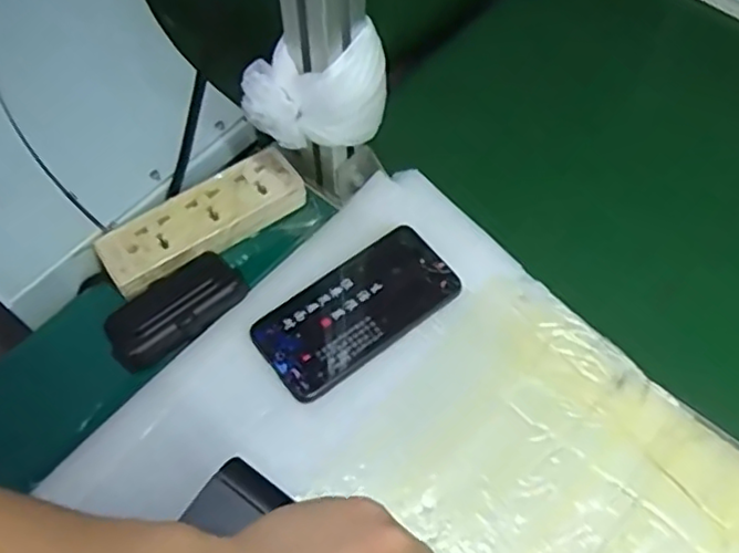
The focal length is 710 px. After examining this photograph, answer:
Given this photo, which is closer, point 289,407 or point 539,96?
point 289,407

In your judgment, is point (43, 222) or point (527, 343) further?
point (43, 222)

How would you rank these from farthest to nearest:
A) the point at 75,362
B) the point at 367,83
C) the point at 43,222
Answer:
1. the point at 43,222
2. the point at 75,362
3. the point at 367,83

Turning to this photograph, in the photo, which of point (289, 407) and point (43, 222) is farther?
point (43, 222)

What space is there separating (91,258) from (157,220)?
0.06m

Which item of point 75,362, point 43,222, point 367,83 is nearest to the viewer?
point 367,83

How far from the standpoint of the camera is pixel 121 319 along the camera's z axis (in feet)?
1.79

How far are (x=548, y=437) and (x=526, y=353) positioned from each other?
6.6 cm

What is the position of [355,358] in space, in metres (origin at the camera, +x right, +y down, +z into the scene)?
(-0.010, 0.061, 0.526)

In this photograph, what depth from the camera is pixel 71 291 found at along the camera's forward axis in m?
0.56

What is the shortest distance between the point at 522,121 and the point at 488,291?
0.852ft

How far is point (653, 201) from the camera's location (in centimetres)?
73.5

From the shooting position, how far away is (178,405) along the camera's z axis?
513 millimetres

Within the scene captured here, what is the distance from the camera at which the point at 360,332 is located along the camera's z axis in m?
0.53

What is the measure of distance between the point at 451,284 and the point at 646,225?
29.7 cm

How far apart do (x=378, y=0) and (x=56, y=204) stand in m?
0.38

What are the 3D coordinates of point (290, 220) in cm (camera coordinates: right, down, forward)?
(-6.8, -4.8, 60.8)

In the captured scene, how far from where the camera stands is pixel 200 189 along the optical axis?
0.58 metres

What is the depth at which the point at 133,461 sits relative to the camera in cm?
49.3

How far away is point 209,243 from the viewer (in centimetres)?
56.6

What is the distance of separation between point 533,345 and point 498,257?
0.267ft

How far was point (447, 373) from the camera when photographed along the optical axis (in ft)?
1.72

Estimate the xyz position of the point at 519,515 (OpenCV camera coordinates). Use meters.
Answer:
(0.100, 0.160, 0.474)
